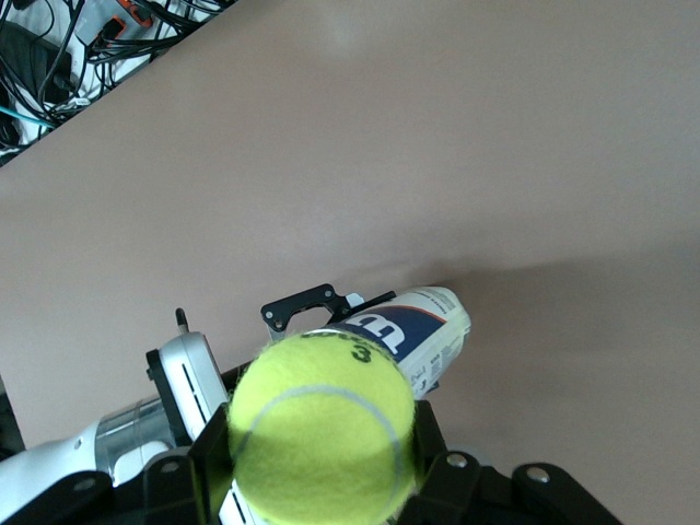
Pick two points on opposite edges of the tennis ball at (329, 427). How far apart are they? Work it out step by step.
Physical size ~ 5.6 cm
Opposite edges: (229, 427), (411, 427)
Apparent size = 411 - 229 = 182 px
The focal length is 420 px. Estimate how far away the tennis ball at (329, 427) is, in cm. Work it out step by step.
Distance from the camera = focal length * physical size / apparent size = 420 * 5.6 / 182 = 12.9 cm
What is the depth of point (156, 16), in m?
0.508
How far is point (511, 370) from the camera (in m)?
0.385
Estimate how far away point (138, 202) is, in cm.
62.2
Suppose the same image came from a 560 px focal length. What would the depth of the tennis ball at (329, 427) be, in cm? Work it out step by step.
Distance from the camera = focal length * physical size / apparent size = 560 * 5.6 / 182 = 17.2 cm
